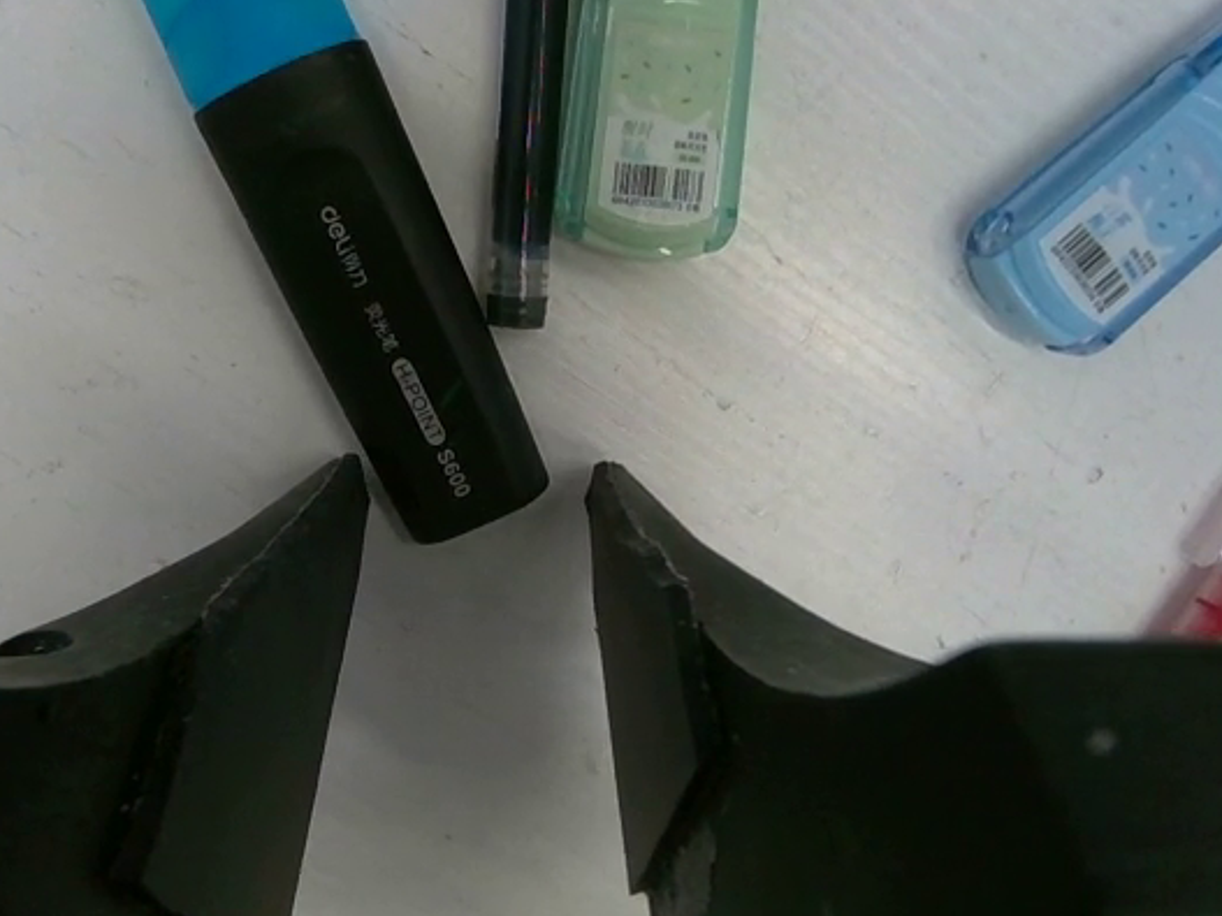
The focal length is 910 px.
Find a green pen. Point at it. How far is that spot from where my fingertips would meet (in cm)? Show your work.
Where the fingertips would meet: at (474, 486), depth ≈ 14.9 cm
Green pen: at (664, 52), depth ≈ 12.8 cm
Ahead = object depth - fingertip depth = 12.8 - 14.9 = -2.1 cm
Right of the fingertips ≈ 2.8 cm
Down from the fingertips ≈ -6.4 cm
Distance = √(ahead² + right² + down²) = √((-2.1)² + 2.8² + (-6.4)²) = 7.3 cm
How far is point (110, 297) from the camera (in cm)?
14.5
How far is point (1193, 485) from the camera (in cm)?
15.3
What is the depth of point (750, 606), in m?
0.087
